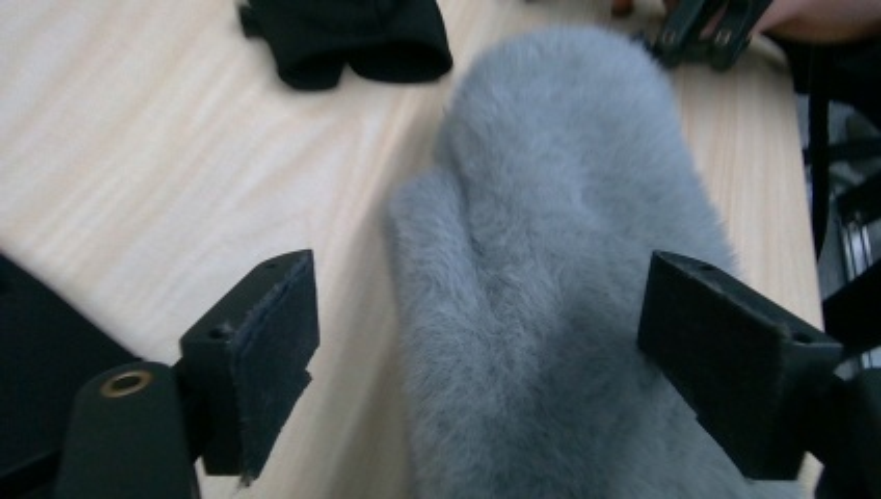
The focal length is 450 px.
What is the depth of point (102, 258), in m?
0.15
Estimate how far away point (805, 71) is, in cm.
31.1
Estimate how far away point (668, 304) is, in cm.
9.1
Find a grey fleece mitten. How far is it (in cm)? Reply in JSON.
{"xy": [557, 192], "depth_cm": 14.2}
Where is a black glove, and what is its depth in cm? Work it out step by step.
Pixel: (377, 36)
Edges: (269, 44), (447, 44)
Apparent span = 447 − 269 = 178 px
True span ≈ 8.1 cm
Distance = focal length × true span ÷ apparent span = 450 × 8.1 ÷ 178 = 20.5 cm
